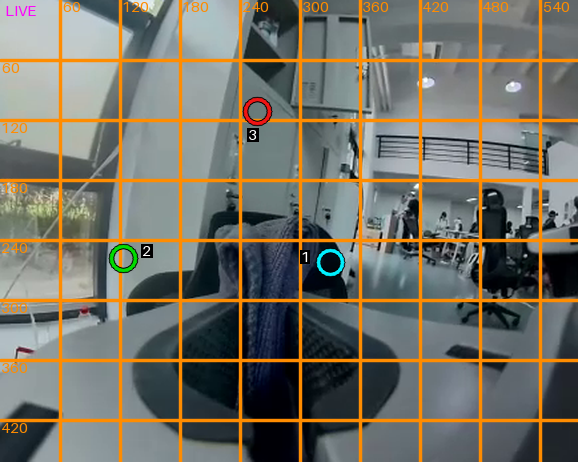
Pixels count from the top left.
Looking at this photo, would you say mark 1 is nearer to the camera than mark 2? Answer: Yes
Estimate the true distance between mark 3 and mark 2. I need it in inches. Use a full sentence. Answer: A straight line from mark 3 to mark 2 would be 27.1 inches long.
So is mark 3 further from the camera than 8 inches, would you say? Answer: Yes
